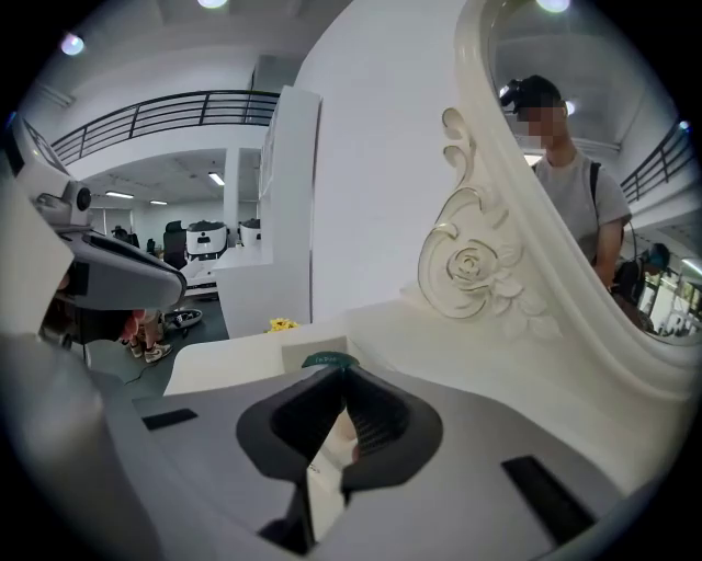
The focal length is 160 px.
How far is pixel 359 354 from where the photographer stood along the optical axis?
216 mm

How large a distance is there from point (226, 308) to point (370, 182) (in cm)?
106.4

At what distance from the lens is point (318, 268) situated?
0.946m

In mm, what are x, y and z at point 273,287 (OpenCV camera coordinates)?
(-466, 22, 1001)

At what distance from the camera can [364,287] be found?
0.553 meters

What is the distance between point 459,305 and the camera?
0.201 metres

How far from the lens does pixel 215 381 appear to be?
18.6cm

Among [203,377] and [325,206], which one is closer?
[203,377]

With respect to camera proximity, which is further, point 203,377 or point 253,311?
point 253,311

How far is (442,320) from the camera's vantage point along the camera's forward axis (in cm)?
22.6

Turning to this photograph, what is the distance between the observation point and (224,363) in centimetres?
22.4

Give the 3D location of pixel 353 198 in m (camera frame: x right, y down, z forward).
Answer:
(0.024, -0.309, 0.559)

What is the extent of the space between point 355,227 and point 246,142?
9.447ft

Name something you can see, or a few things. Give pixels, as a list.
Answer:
- tube (326, 358)

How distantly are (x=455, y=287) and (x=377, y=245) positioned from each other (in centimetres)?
30.0

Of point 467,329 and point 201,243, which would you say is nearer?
point 467,329

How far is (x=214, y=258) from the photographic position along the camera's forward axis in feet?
5.838

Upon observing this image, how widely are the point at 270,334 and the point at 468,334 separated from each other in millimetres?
348
